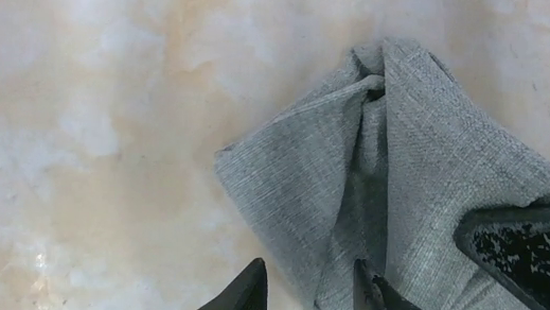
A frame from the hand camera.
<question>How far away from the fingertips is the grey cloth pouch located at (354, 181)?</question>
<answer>About 4 centimetres straight-line.</answer>
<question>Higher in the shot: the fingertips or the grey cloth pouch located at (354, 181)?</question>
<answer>In the shot, the grey cloth pouch located at (354, 181) appears higher than the fingertips.</answer>
